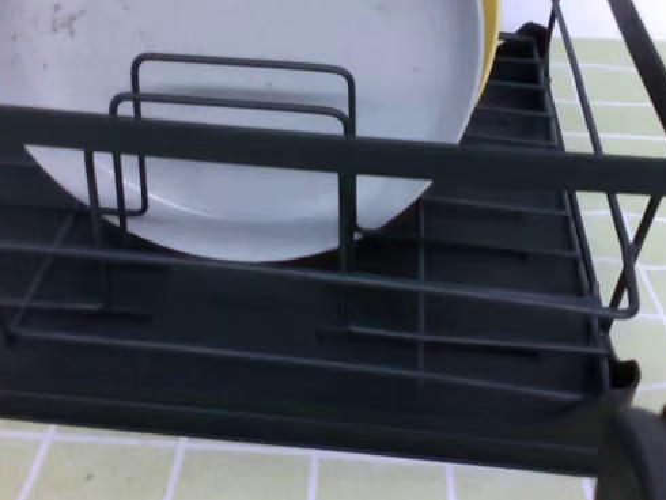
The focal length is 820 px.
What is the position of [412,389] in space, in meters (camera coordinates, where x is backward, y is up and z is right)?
(-0.307, -0.052, 0.029)

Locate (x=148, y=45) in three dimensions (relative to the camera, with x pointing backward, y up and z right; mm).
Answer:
(-326, 80, -72)

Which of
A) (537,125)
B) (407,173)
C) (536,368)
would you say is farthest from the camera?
(537,125)

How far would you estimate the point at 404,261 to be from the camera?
1.195 ft

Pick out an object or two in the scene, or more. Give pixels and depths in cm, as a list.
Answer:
- shelf [310,159]: 23.3 cm
- white-grey plate [230,50]: 32.6 cm

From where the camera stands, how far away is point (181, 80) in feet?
1.09

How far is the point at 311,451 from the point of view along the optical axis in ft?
0.97

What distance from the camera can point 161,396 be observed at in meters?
0.30

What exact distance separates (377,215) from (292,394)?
89mm

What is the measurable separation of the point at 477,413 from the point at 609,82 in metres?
0.33

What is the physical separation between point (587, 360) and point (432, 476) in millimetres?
77

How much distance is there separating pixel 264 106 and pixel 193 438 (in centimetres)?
13.3

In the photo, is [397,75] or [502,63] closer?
[397,75]

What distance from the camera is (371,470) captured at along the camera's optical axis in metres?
0.29

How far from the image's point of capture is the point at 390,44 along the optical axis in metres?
0.32

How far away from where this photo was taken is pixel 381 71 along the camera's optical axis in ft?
1.07

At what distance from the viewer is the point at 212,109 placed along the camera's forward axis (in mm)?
340

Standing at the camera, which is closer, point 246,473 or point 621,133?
point 246,473
